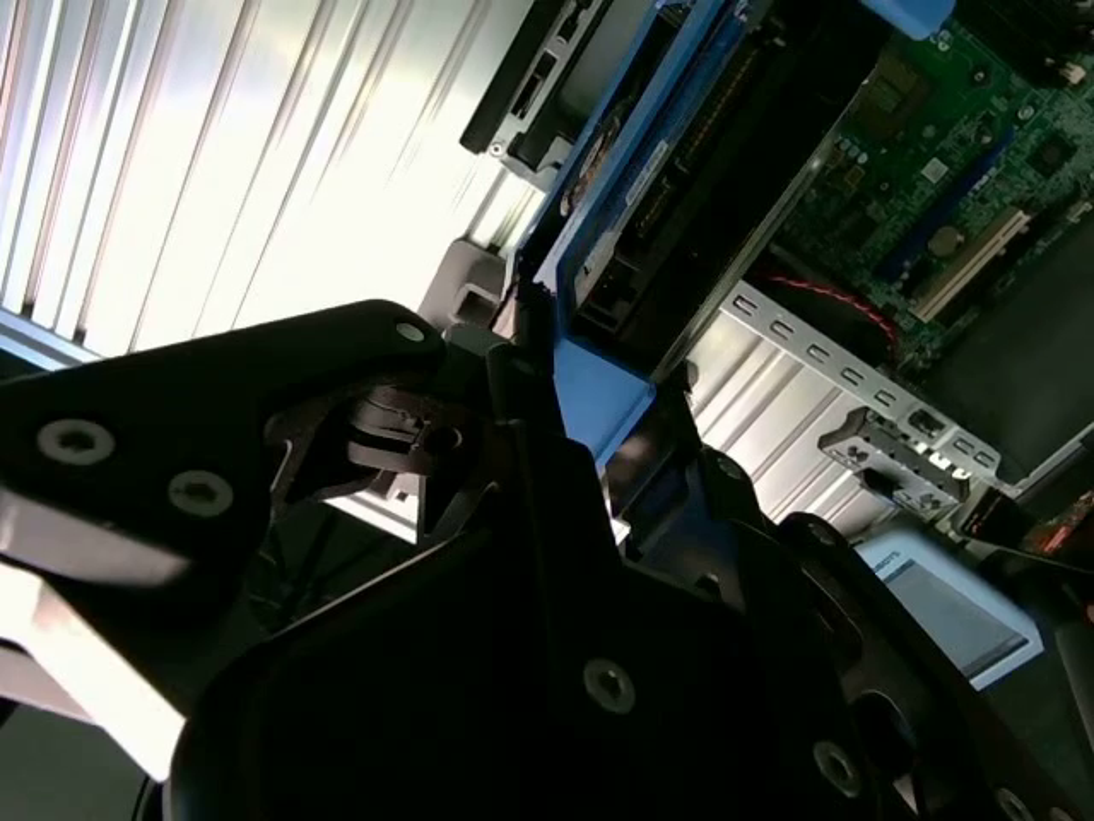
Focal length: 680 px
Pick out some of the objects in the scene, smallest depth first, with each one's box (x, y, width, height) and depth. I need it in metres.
silver metal bracket: [721, 282, 279, 202], 0.325 m
green motherboard: [776, 24, 318, 356], 0.422 m

